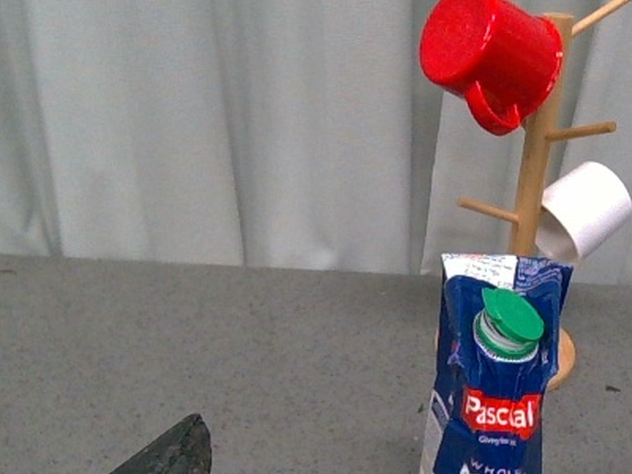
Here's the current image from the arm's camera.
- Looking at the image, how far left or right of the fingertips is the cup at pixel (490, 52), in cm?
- Right: 3.9 cm
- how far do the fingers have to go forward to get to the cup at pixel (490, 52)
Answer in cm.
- 33.7 cm
